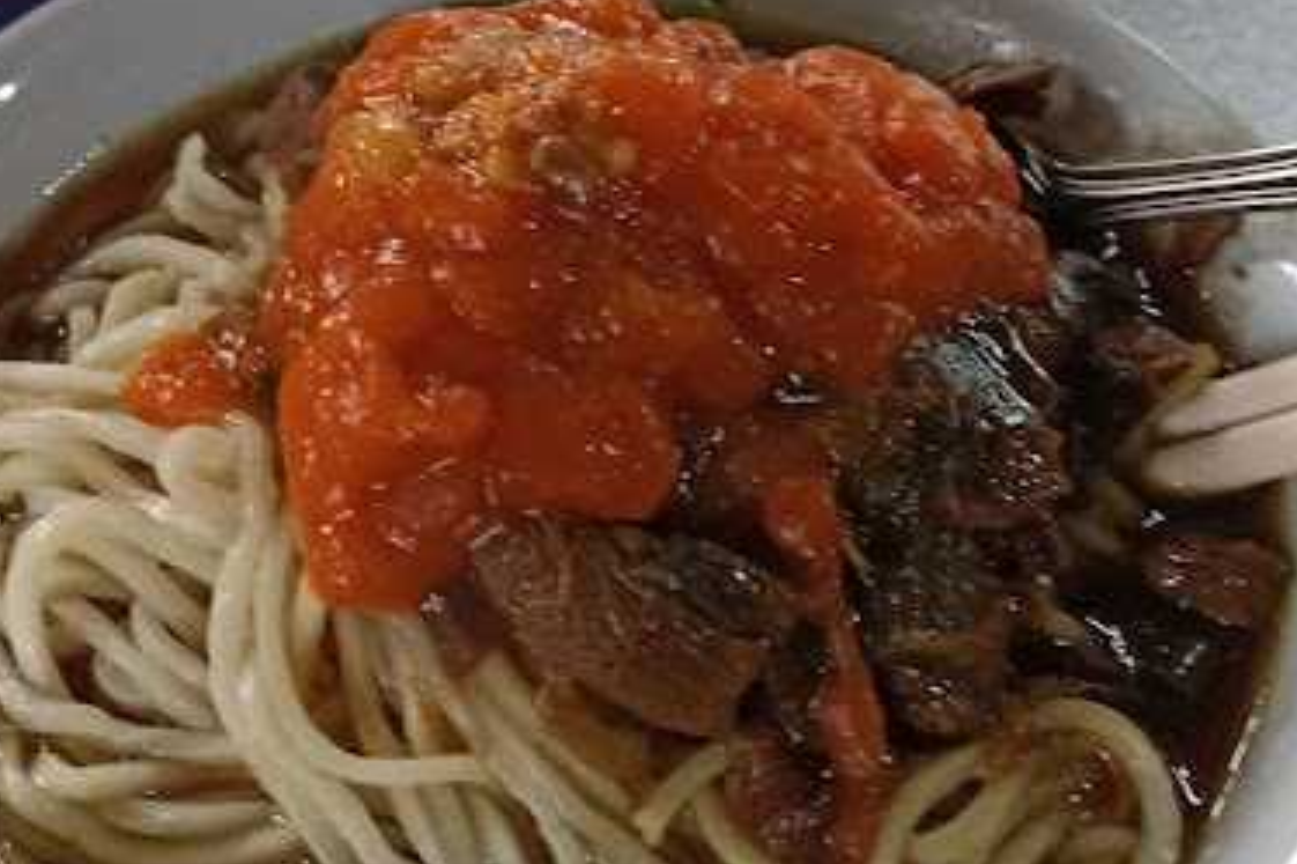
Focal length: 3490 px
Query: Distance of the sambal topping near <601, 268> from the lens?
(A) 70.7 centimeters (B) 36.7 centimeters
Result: B
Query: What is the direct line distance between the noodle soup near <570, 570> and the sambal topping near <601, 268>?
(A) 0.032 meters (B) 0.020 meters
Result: A
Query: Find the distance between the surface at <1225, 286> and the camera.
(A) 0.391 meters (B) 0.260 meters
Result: A
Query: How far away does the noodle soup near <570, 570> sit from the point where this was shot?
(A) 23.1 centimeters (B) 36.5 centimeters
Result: B
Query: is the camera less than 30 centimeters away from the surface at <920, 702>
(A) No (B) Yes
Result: A
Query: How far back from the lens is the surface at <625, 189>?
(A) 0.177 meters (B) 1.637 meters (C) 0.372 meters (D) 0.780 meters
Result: C
